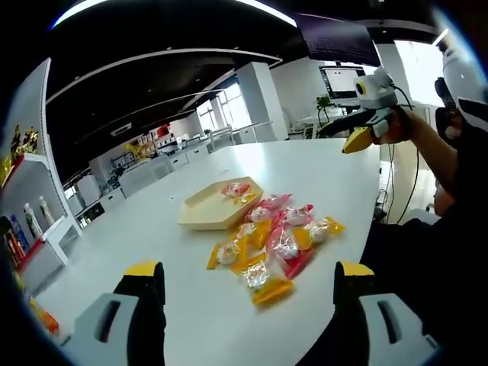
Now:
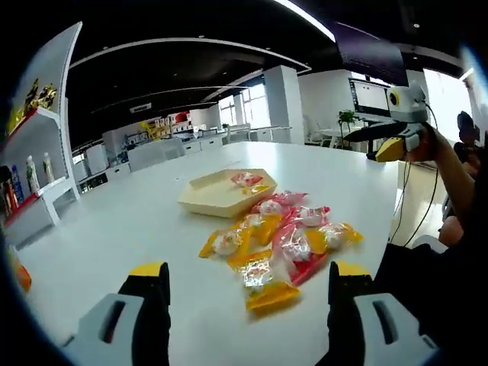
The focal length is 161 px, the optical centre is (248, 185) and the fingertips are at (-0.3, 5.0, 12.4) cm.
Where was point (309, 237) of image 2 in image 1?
[296, 236]
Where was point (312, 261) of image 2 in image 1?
[300, 257]
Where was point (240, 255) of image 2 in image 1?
[240, 262]
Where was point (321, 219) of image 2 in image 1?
[306, 217]
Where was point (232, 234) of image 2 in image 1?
[231, 245]
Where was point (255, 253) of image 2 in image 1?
[253, 258]
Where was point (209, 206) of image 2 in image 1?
[206, 223]
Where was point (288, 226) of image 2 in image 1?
[277, 229]
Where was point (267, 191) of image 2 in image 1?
[255, 199]
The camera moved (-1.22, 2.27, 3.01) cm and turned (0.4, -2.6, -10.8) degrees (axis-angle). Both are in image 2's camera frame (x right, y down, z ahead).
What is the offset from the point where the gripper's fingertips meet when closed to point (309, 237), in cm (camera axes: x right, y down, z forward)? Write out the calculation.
In image 1: (296, 236)
Lens distortion: too large to triangulate
Depth by eye ≈ 18.4 cm
Right of the camera ≈ 7.6 cm
Down from the camera ≈ 6.5 cm
From the fingertips = (right, down, depth) - fingertips = (7.6, 6.5, 18.4) - (-0.3, 5.0, 12.4) = (7.9, 1.5, 6.0) cm
Between the fingers? no
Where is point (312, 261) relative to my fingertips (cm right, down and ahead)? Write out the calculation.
In image 1: (300, 257)
Lens distortion: too large to triangulate
Depth by eye ≈ 14.8 cm
Right of the camera ≈ 6.8 cm
Down from the camera ≈ 8.1 cm
From the fingertips = (right, down, depth) - fingertips = (6.8, 8.1, 14.8) - (-0.3, 5.0, 12.4) = (7.1, 3.1, 2.4) cm
Between the fingers? no
